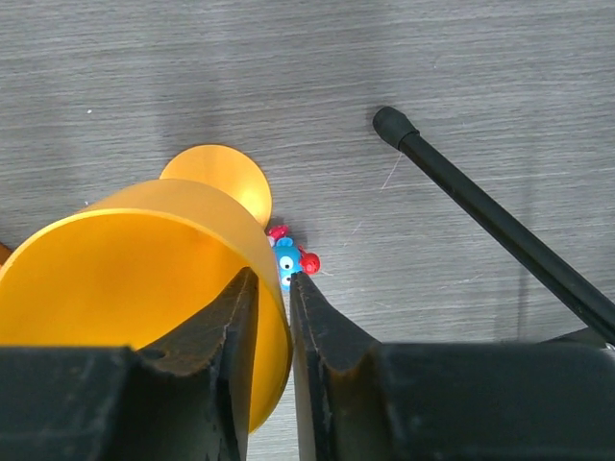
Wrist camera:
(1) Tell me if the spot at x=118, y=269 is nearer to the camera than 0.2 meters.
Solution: Yes.
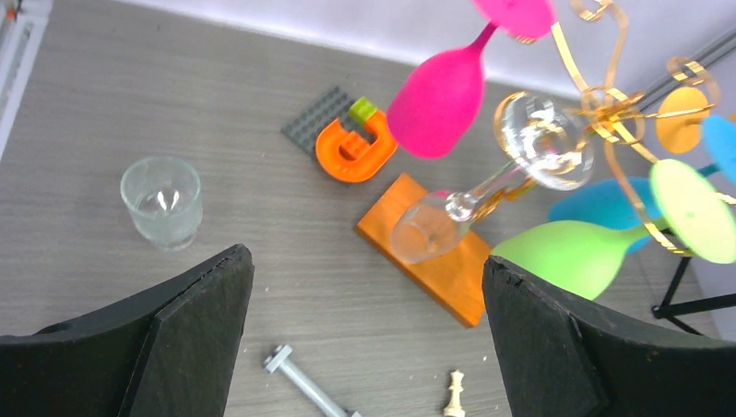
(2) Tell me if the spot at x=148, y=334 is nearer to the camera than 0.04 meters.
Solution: No.
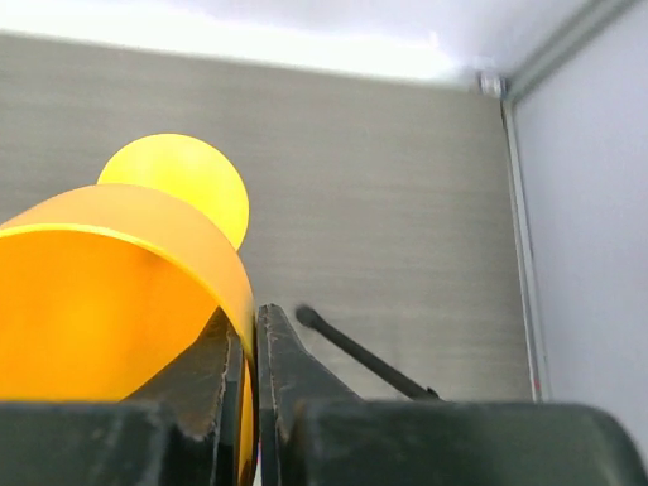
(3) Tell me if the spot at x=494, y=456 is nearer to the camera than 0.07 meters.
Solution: Yes.
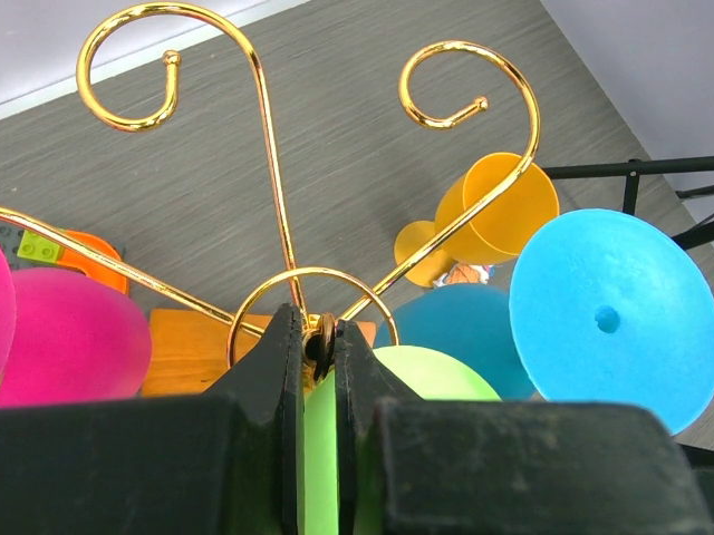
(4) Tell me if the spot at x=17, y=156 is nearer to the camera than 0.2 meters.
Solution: No.
